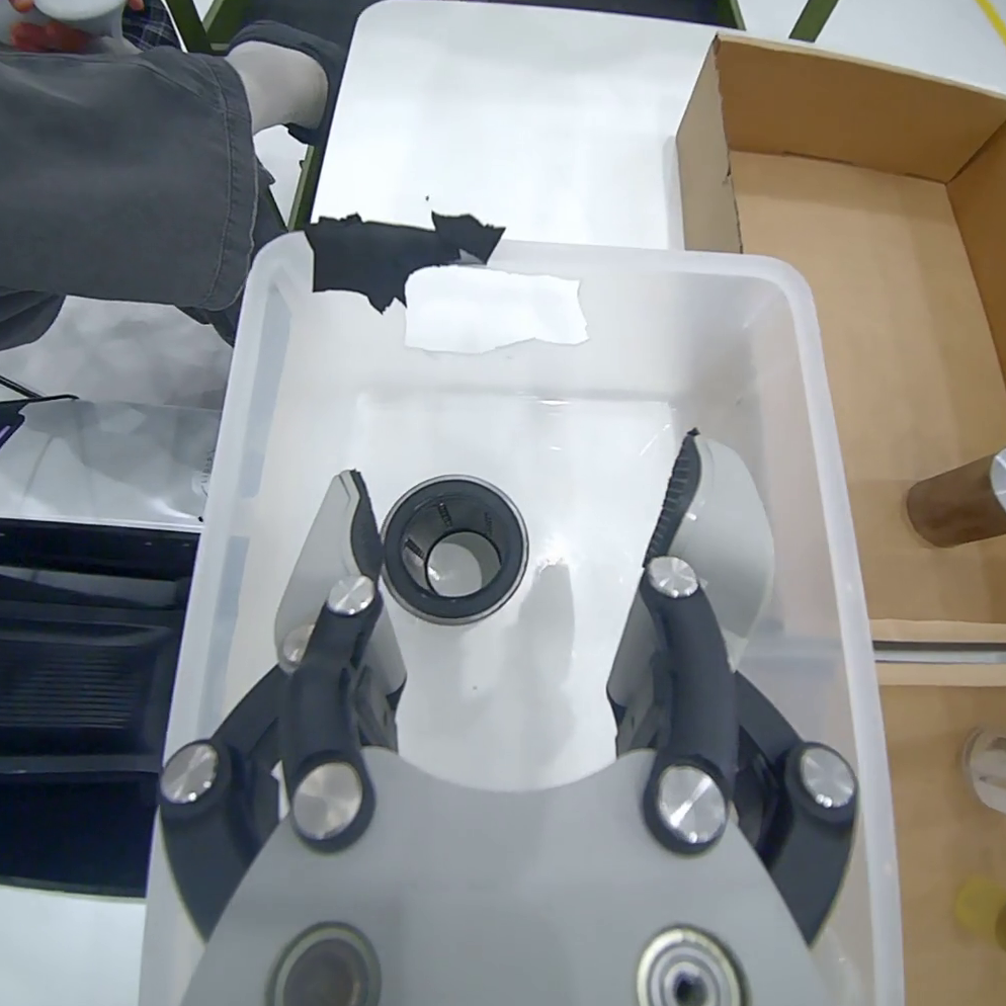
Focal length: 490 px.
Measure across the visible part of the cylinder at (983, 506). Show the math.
Actual size ≈ 3.7 cm
Edge pixels: (975, 460), (990, 538)
Apparent size = √((990 − 975)² + (538 − 460)²) = 79 px
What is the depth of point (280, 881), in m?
0.050
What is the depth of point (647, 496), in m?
0.249
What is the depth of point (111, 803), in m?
0.463
